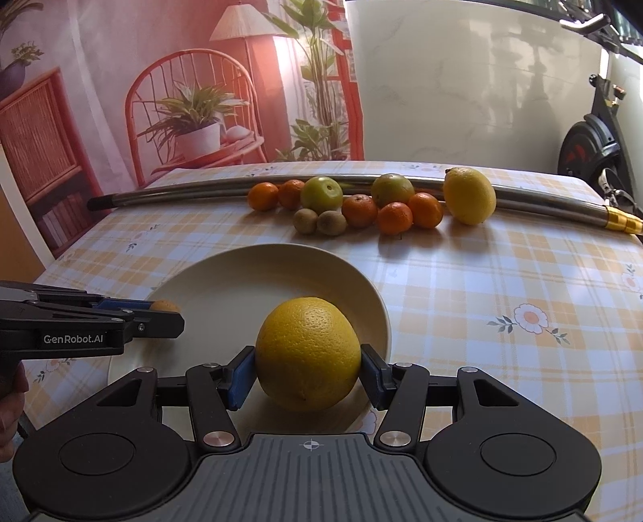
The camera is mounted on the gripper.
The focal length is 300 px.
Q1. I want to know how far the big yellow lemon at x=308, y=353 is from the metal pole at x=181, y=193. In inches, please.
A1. 17.1 in

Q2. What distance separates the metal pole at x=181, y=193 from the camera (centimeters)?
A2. 45.0 cm

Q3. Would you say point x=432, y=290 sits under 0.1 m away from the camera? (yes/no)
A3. no

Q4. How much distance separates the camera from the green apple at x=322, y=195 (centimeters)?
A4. 31.1 cm

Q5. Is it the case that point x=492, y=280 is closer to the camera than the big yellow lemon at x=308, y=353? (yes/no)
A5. no

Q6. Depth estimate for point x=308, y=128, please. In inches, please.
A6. 38.9 in

